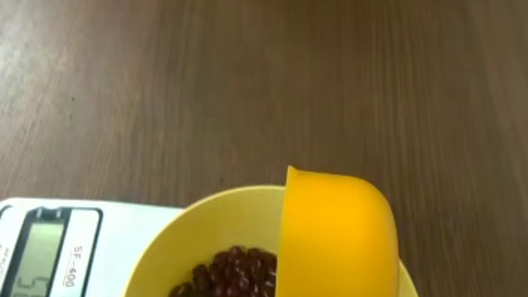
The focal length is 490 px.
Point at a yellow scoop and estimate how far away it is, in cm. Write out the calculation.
Pixel: (337, 270)
Edges: (278, 281), (396, 290)
Size in the image = √((396 − 278)² + (290 − 281)²) = 118 px
Actual size ≈ 3.0 cm
Depth = focal length × actual size / size in the image = 490 × 3.0 / 118 = 12.5 cm
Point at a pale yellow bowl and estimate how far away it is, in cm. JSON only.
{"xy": [231, 218], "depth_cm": 22.3}
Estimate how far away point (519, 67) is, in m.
0.43
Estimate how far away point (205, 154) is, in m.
0.32
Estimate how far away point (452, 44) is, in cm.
42.8
